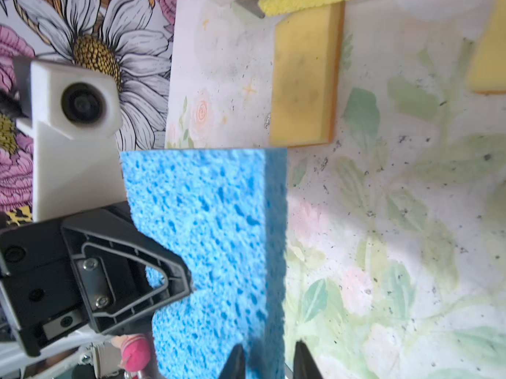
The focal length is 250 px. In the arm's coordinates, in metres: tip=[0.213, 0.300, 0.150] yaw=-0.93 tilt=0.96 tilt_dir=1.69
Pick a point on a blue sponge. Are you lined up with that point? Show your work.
Blue sponge: at (208, 205)
Spot straight below the gripper: (265, 357)
Gap right in the picture: about -0.012 m
Gap up in the picture: about 0.054 m
Picture right, in the arm's axes = (cos(yaw), sin(yaw)) = (cos(-0.93), sin(-0.93)) = (0.598, -0.802)
Picture up, in the arm's axes = (-sin(yaw), cos(yaw)) = (0.802, 0.598)
Move = gap right * picture right + gap up * picture up = -0.012 * (0.598, -0.802) + 0.054 * (0.802, 0.598) = (0.036, 0.042) m
Target = tip + move = (0.213, 0.300) + (0.036, 0.042) = (0.249, 0.342) m
Distance to move = sqrt(0.036^2 + 0.042^2) = 0.055 m
Lined up (within 0.02 m)? 0.055 >= 0.02, so no
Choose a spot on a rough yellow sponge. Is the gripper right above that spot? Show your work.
Rough yellow sponge: at (308, 34)
Spot straight below the gripper: (265, 357)
Gap right in the picture: about -0.081 m (as if seen from straight overhead; perspective puts the point's pixel right of the landing spot)
Gap up in the picture: about 0.199 m
Picture right, in the arm's axes = (cos(yaw), sin(yaw)) = (cos(-0.93), sin(-0.93)) = (0.598, -0.802)
Picture up, in the arm's axes = (-sin(yaw), cos(yaw)) = (0.802, 0.598)
Move = gap right * picture right + gap up * picture up = -0.081 * (0.598, -0.802) + 0.199 * (0.802, 0.598) = (0.111, 0.184) m
Target = tip + move = (0.213, 0.300) + (0.111, 0.184) = (0.324, 0.484) m
Distance to move = sqrt(0.111^2 + 0.184^2) = 0.215 m
Lined up (within 0.02 m)? 0.215 >= 0.02, so no
